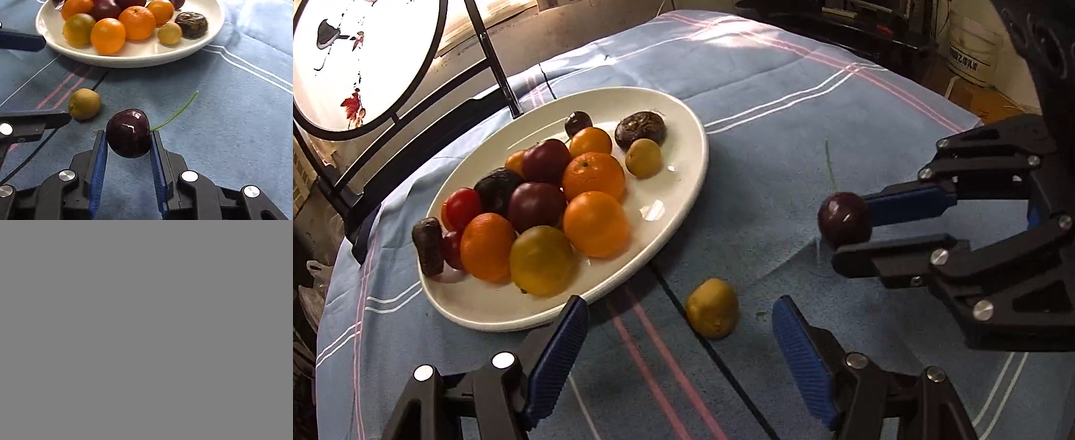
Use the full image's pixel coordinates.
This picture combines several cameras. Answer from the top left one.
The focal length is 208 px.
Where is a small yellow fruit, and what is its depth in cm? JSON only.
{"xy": [85, 104], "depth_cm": 16.7}
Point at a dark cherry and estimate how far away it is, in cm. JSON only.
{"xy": [128, 133], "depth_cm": 11.4}
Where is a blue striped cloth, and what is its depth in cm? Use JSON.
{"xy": [279, 91], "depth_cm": 18.8}
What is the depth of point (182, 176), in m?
0.077
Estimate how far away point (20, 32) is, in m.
0.157
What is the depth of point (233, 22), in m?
0.284
